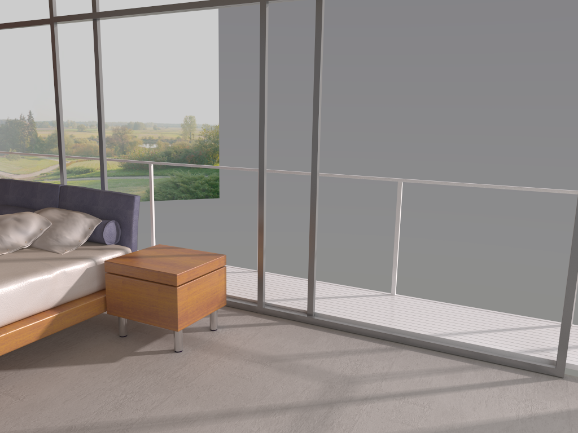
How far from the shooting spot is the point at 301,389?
291 cm

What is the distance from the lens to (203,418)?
8.55 feet

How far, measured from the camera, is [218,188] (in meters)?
25.1

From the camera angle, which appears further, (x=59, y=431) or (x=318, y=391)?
(x=318, y=391)

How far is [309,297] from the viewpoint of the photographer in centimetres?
385

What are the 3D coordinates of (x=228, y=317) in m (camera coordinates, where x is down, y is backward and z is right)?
(0.80, -3.96, -0.48)

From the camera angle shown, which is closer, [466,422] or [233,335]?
[466,422]

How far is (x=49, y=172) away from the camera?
2190 cm

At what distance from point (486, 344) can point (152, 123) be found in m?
22.0

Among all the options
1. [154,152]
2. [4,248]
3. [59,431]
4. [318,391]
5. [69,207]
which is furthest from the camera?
[154,152]

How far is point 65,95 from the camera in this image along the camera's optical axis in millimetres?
21603

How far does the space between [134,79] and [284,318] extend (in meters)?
21.1

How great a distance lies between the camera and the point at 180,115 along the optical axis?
77.9 ft

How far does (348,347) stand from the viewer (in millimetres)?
3473

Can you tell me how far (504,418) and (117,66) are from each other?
22.8 metres

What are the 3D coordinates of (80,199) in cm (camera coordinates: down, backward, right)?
(-14, -414, -172)

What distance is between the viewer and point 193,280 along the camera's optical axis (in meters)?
3.33

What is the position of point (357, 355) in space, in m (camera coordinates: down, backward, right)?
(0.93, -3.35, 0.46)

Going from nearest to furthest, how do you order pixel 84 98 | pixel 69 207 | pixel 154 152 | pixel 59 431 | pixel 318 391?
pixel 59 431, pixel 318 391, pixel 69 207, pixel 84 98, pixel 154 152

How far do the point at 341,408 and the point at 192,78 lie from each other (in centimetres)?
2278

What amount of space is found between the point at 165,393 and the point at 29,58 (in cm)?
2200

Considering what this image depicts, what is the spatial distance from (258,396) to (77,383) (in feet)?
3.51

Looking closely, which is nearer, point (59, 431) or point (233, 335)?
point (59, 431)
